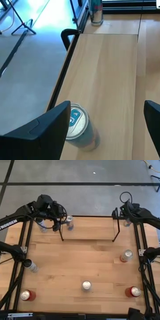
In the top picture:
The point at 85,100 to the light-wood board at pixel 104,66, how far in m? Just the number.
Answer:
0.11
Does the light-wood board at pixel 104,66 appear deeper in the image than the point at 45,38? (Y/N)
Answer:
N.
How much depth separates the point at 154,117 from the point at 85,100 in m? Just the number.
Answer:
0.28
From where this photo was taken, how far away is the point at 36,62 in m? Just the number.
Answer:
1.75
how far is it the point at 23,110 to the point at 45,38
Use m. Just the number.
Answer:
1.03
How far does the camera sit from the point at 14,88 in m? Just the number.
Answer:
1.59
